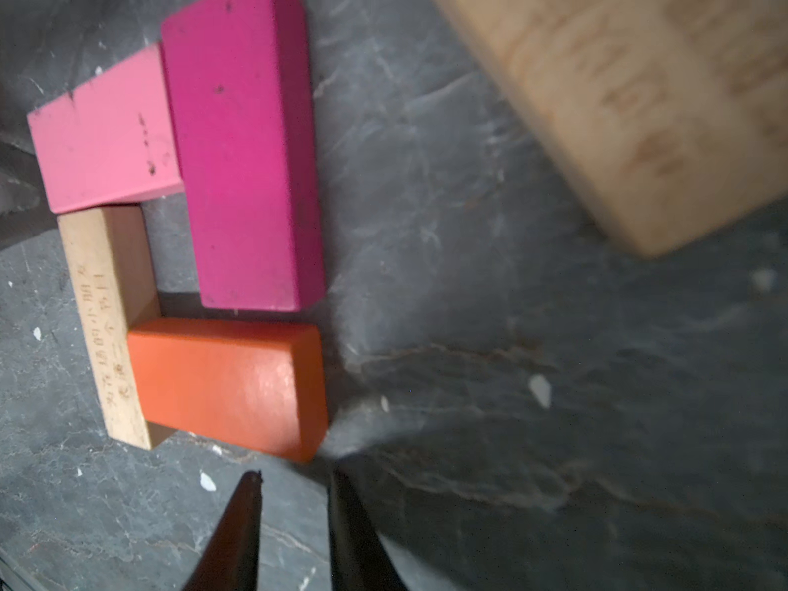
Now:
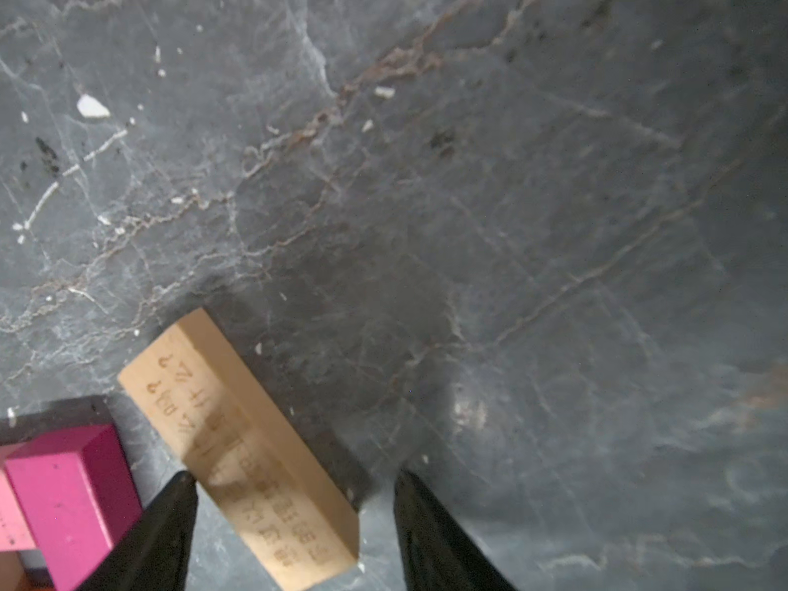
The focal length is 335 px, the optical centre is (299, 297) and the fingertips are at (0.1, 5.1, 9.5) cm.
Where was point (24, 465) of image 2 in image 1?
[184, 19]
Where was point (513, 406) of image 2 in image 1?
out of view
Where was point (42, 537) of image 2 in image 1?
[188, 157]
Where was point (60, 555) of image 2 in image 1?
[208, 187]
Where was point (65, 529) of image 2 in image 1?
[224, 134]
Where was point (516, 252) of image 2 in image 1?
out of view
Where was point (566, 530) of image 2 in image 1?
out of view
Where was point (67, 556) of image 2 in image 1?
[218, 187]
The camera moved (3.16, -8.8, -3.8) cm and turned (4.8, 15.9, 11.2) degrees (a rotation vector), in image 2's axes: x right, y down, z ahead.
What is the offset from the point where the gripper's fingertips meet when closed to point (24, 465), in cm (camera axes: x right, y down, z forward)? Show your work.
Match in image 1: (184, 19)
Lens distortion: small
Without the rotation = (184, 19) rotated by (-4.8, -15.9, -11.2) degrees = (20, 61)
Shift in y = 61 - 465 = -404 px
Pixels from centre = 61 - 297 = -236 px
Depth = (focal length * move down - pixels from centre * move ahead) / shift = (335 * (-8.8) - (-236) * (-3.8)) / (-404) = (-2948 - 896.8) / (-404) = -3844.8 / (-404) = 9.5 cm
Right of the camera: about -7.8 cm
Down from the camera: about 4.5 cm
Offset = (right, down, depth) - fingertips = (-7.8, 4.5, 9.5) - (0.1, 5.1, 9.5) = (-7.9, -0.6, 0.0) cm
Between the fingers? no
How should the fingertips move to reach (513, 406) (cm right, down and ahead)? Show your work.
Match in image 1: out of view, so can't triangulate
Estimated depth: about 8.6 cm
Right of the camera: about 5.5 cm
Down from the camera: about 2.6 cm
Offset = (right, down, depth) - fingertips = (5.5, 2.6, 8.6) - (0.1, 5.1, 9.5) = (5.4, -2.5, -0.9) cm
Between the fingers? no
